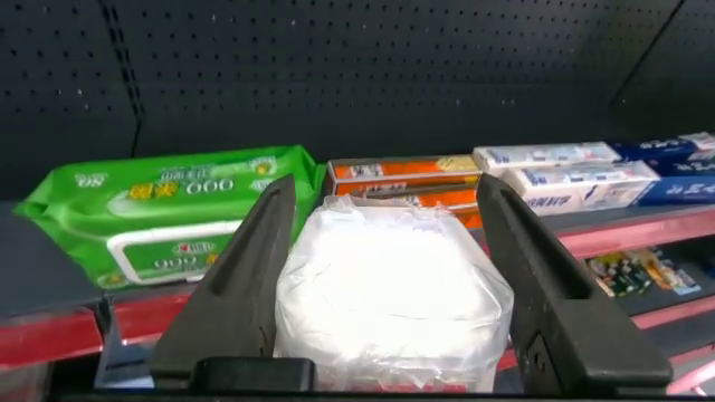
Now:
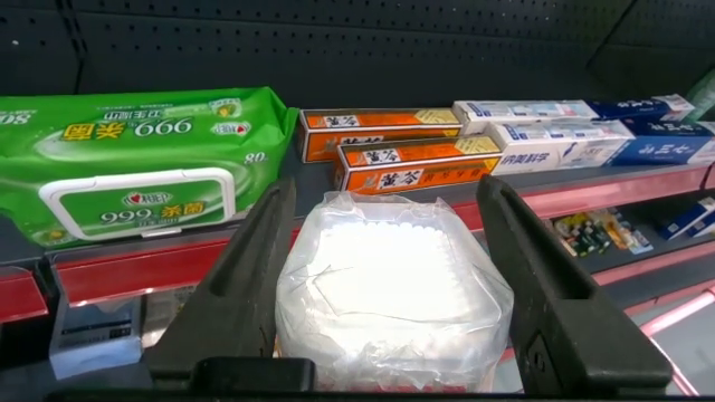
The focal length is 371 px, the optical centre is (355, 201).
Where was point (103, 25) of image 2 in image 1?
[158, 91]
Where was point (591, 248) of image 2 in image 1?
[630, 288]
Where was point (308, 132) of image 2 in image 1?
[336, 182]
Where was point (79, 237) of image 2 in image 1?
[134, 281]
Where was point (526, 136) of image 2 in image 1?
[546, 181]
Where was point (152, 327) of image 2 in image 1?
hidden
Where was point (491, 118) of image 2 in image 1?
[509, 164]
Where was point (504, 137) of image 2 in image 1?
[523, 183]
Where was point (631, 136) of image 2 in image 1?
[656, 177]
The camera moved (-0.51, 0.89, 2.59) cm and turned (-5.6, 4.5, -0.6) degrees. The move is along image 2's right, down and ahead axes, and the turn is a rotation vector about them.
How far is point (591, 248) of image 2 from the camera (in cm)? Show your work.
In image 1: (630, 288)
Lens distortion: small
Corrected for the turn = (630, 288) rotated by (5.6, -4.5, 0.6) degrees = (582, 250)
Disparity in x = 582 - 591 = -9 px, too small to triangulate
Depth by eye ~ 94.1 cm
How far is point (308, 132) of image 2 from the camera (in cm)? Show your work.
In image 1: (336, 182)
Lens distortion: small
Corrected for the turn = (336, 182) rotated by (5.6, -4.5, 0.6) degrees = (307, 145)
Disparity in y = 145 - 132 = 13 px
Pixels from centre = 145 - 201 = -56 px
Depth = (focal length * move down - pixels from centre * move ahead) / disparity = (371 * 0.89 - (-56) * 2.59) / 13 = (330.19 - (-145.04)) / 13 = 475.23 / 13 = 36.6 cm
